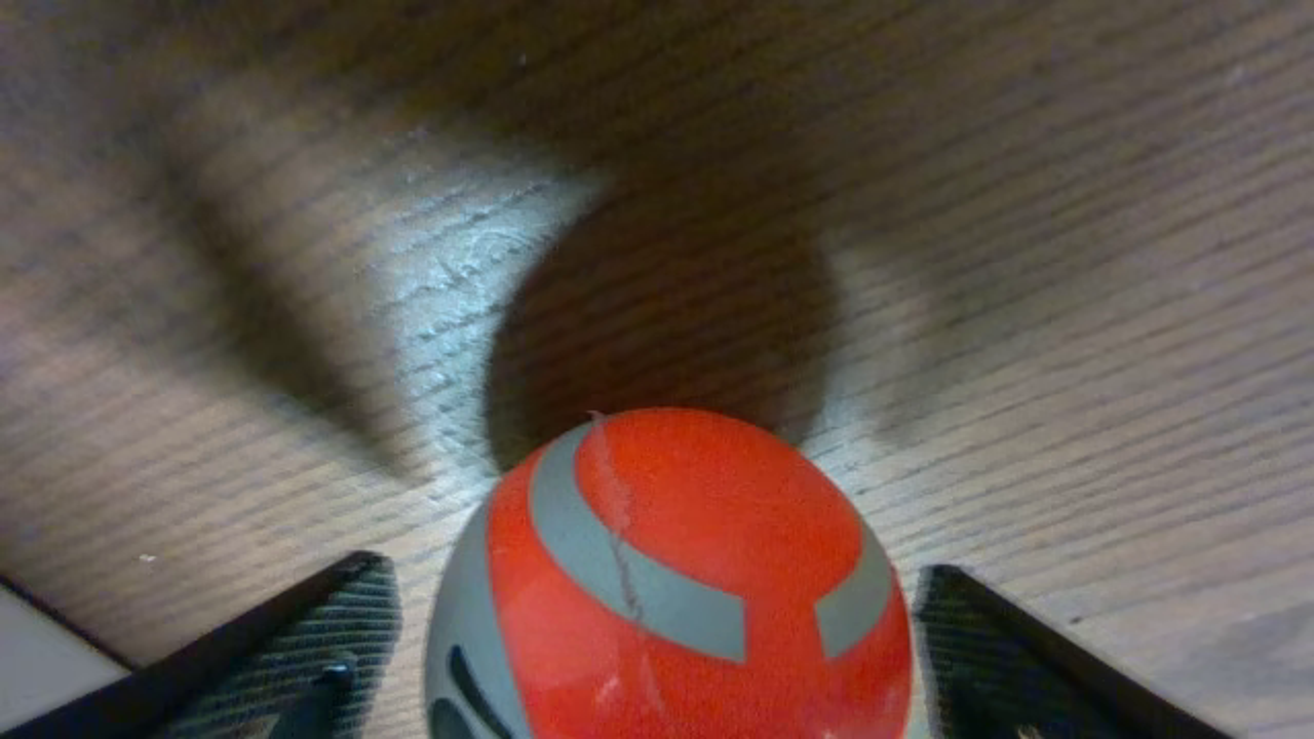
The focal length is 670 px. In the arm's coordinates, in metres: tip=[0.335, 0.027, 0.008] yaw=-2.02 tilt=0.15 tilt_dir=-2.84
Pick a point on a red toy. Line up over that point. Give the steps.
Red toy: at (672, 598)
Where the gripper would land: (638, 507)
Offset right in the image: about 0.000 m
Offset up in the image: about 0.029 m (as if seen from straight overhead; perspective puts the point's pixel below the landing spot)
Image right, in the arm's axes = (cos(yaw), sin(yaw)) = (cos(-2.02), sin(-2.02)) = (-0.434, -0.901)
Image up, in the arm's axes = (-sin(yaw), cos(yaw)) = (0.901, -0.434)
Move = offset right * image right + offset up * image up = 0.000 * (-0.434, -0.901) + 0.029 * (0.901, -0.434) = (0.026, -0.013) m
New position = tip + move = (0.335, 0.027) + (0.026, -0.013) = (0.361, 0.014) m
Distance to move = sqrt(0.026^2 + (-0.013)^2) = 0.029 m
Lined up before the move (within 0.02 m)? 0.029 >= 0.02, so no
